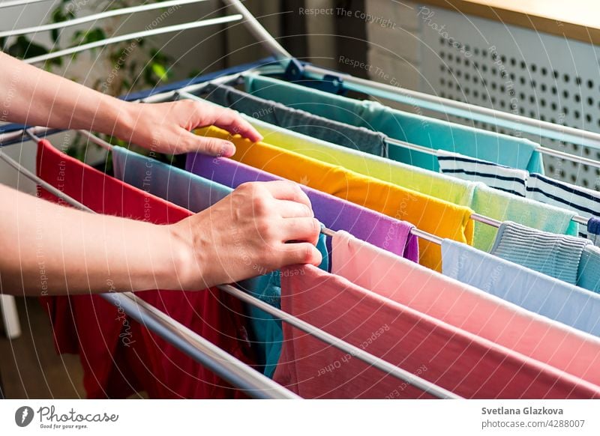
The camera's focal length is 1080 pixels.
camera to point (514, 251) distance pls Answer: 1062 millimetres
What's the depth to the yellow shirt at (361, 192)? Answer: 1156 millimetres
Which is the more faraway one, the light blue towel at (403, 126) or point (590, 16)? Answer: Point (590, 16)
What depth would a depth sensor at the camera report for the magenta fabric at (321, 207)? Answer: 1152 millimetres
I'd like the distance from the camera to point (465, 196). Answer: 1142 millimetres
Need depth of point (563, 223) from the camera. Answer: 1091 millimetres
